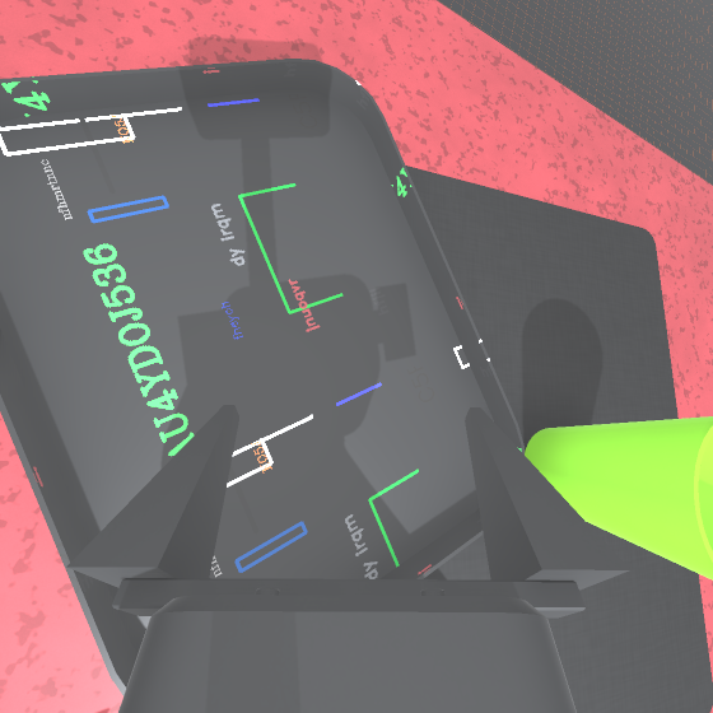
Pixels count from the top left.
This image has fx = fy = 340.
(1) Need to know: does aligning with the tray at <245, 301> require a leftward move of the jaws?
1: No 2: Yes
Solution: 2
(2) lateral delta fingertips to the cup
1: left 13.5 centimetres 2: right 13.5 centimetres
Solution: 2
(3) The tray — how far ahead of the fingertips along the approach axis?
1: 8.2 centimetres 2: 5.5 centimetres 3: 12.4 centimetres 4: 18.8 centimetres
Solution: 1
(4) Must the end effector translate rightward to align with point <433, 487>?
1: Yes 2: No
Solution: 1
